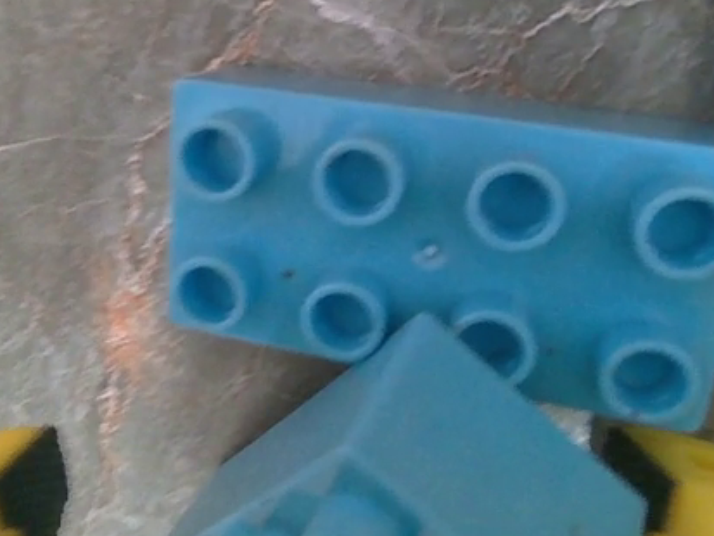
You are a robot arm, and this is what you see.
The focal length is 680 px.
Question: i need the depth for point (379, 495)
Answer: 6.2 cm

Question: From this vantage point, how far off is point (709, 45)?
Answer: 7.9 cm

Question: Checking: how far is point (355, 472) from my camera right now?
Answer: 6.2 cm

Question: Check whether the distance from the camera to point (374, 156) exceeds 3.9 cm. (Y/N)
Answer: Y

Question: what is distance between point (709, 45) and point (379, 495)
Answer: 6.3 cm

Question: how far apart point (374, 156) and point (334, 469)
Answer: 3.2 cm

